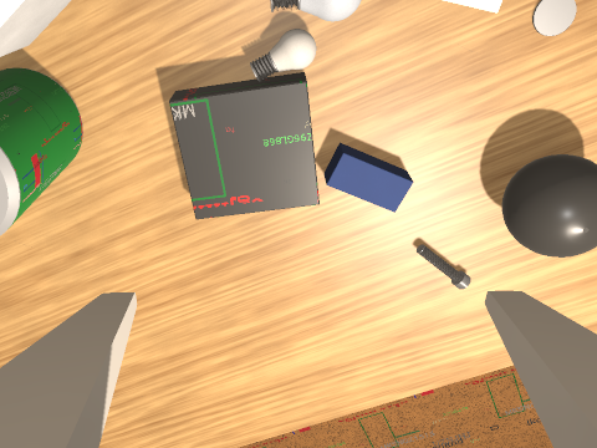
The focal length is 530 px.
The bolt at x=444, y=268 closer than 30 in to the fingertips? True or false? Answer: True
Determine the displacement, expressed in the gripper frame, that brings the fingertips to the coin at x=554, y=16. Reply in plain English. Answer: I'd say 6.5 in to the right, 1.0 in up and 9.7 in forward.
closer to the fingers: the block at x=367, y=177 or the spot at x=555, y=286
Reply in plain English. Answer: Nearer: the block at x=367, y=177
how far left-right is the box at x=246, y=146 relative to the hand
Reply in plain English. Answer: About 0.8 in to the left.
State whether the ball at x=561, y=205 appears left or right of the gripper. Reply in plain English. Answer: From what I can see, right.
